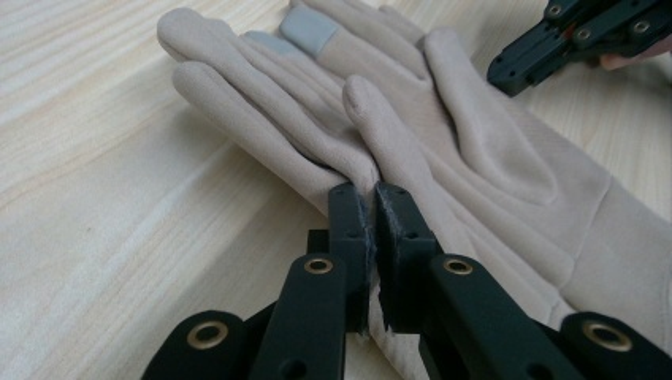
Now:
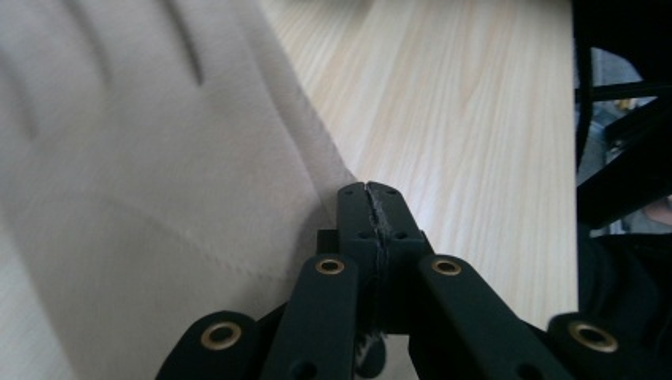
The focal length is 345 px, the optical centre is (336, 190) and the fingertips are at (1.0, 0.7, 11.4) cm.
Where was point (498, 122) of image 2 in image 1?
[610, 165]
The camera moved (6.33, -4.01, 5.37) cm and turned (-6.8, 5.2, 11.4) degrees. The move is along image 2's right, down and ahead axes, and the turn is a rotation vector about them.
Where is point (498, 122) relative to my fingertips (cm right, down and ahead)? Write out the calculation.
Same point in image 1: (610, 165)
Lens distortion: small
Without the rotation = (610, 165) rotated by (6.8, -5.2, -11.4) degrees = (555, 78)
Disparity in x = 555 − 498 = 57 px
Pixels from centre = 555 − 336 = 219 px
Depth = (focal length × move right − pixels from centre × move ahead) / disparity = (345 × 6.33 − 219 × 5.37) / 57 = (2183.85 − 1176.03) / 57 = 1007.82 / 57 = 17.7 cm
Right of the camera = (x − centre x) × depth / focal length = (498 − 336) × 17.7 / 345 = 8.3 cm
Down from the camera = (y − centre y) × depth / focal length = (122 − 190) × 17.7 / 345 = -3.5 cm
From the fingertips = (right, down, depth) − fingertips = (8.3, -3.5, 17.7) − (1.0, 0.7, 11.4) = (7.3, -4.2, 6.3) cm
Between the fingers? no
